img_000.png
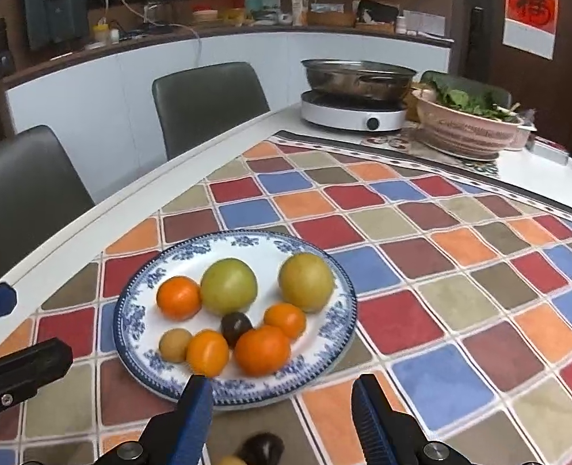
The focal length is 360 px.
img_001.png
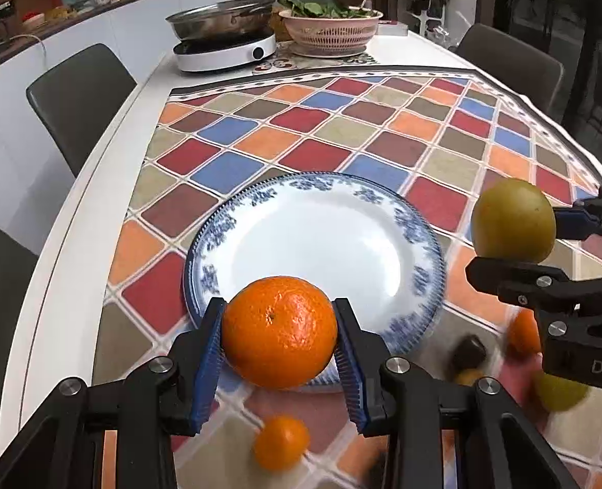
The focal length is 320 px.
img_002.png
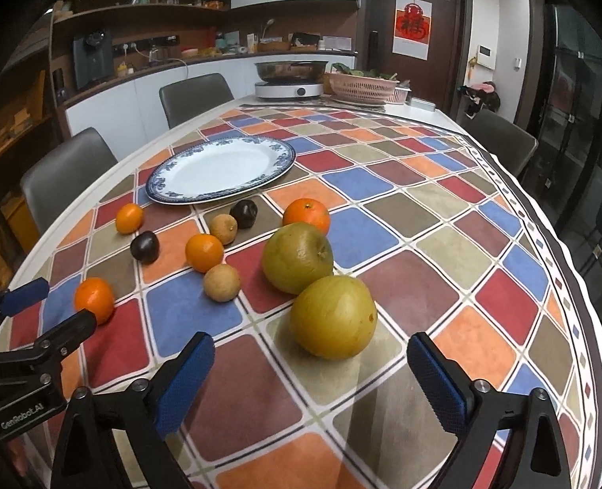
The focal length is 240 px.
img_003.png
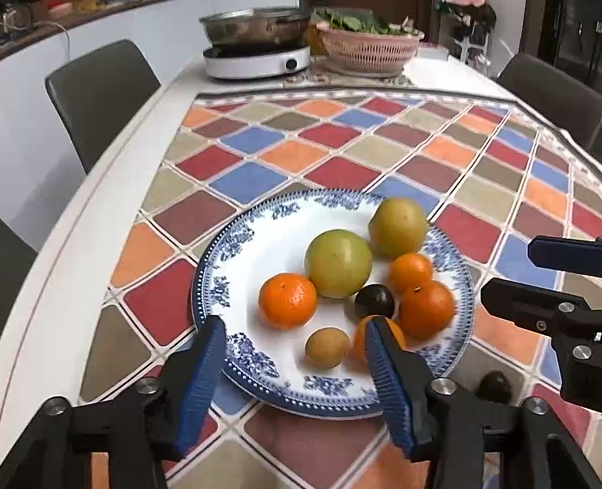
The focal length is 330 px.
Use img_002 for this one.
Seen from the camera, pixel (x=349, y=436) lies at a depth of 10.1 cm.
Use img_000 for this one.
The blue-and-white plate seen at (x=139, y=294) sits 31.5 cm from the camera.
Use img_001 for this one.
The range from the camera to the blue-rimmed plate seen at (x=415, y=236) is 26.9 cm.
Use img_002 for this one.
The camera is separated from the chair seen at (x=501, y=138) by 49.7 cm.
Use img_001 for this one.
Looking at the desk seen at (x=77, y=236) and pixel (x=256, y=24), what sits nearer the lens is the desk seen at (x=77, y=236).
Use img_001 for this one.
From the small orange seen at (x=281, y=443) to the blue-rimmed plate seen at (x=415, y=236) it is 20.0 cm.
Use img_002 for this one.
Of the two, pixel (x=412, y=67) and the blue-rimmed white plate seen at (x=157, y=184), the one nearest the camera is the blue-rimmed white plate seen at (x=157, y=184).
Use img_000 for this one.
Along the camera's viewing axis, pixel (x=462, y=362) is 25.7 cm out.
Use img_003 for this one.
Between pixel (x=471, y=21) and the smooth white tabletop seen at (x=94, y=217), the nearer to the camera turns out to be the smooth white tabletop seen at (x=94, y=217).
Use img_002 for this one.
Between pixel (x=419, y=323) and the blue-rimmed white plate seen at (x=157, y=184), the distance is 34.4 cm.
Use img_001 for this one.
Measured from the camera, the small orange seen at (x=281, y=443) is 15.4 cm away.
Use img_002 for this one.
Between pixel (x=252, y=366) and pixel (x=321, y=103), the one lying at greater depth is pixel (x=321, y=103).
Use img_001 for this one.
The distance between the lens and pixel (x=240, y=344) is 9.0 cm.
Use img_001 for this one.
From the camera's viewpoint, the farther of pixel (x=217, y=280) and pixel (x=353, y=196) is pixel (x=353, y=196).
